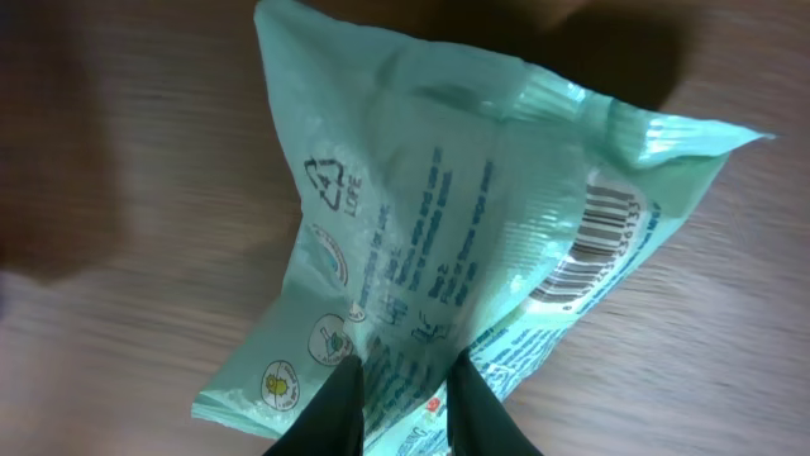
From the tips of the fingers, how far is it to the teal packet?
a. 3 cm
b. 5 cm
b. 5 cm
